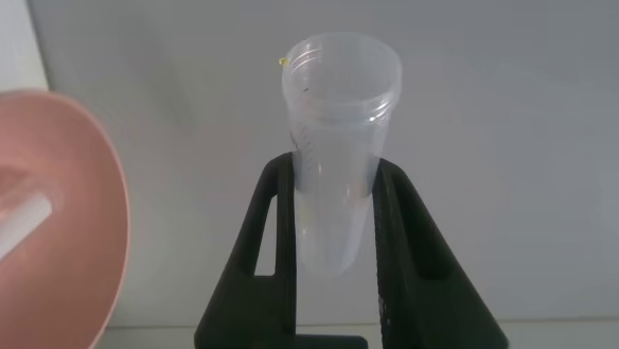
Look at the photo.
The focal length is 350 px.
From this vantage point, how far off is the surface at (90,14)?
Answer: 25.5 cm
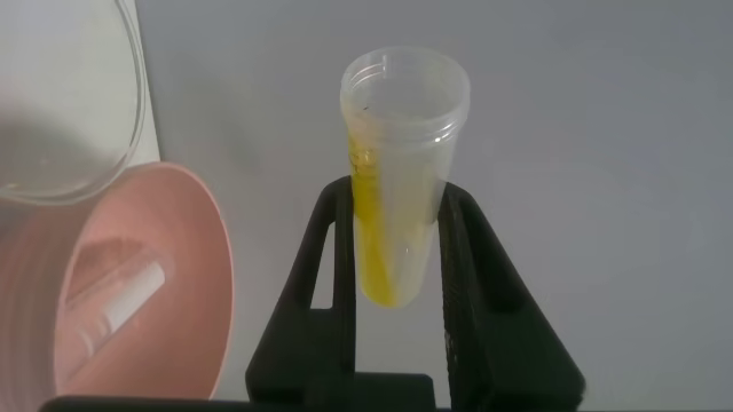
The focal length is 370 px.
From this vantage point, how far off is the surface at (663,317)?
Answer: 32.8 cm
